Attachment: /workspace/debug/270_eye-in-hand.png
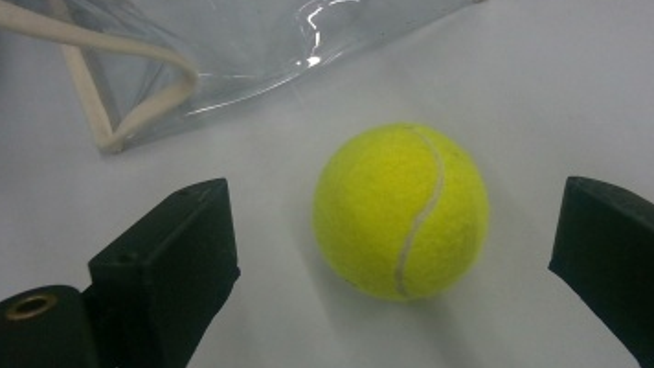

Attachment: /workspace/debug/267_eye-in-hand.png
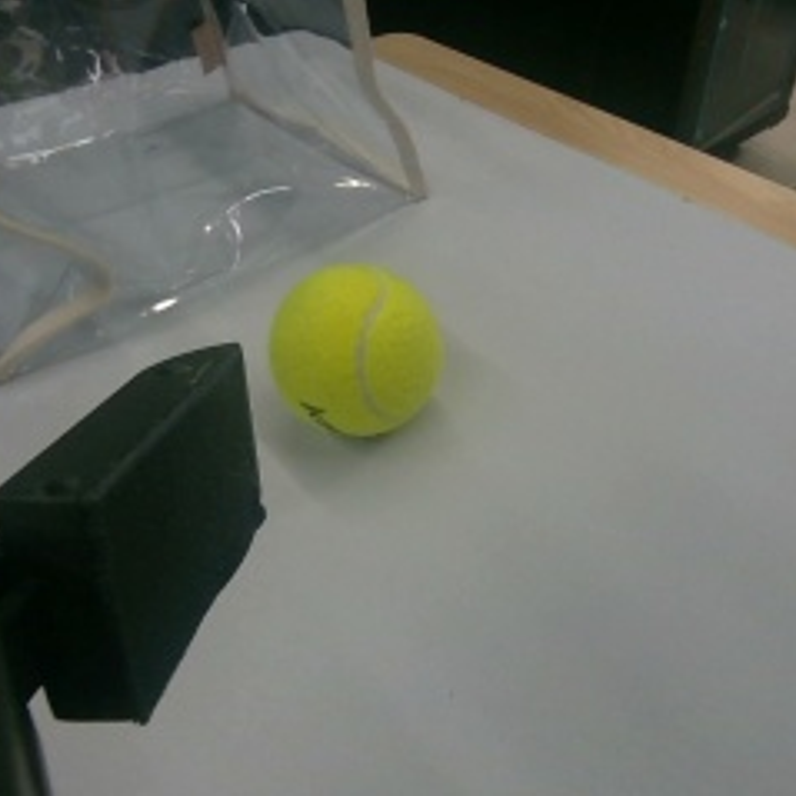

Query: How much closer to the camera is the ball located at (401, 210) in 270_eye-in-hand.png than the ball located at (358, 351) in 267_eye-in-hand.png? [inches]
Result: 5.1
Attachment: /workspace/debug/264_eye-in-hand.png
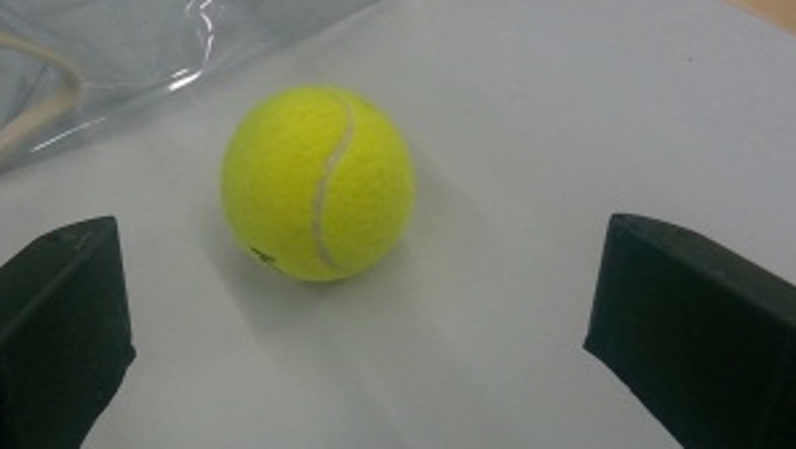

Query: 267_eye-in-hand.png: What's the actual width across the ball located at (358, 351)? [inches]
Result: 2.6
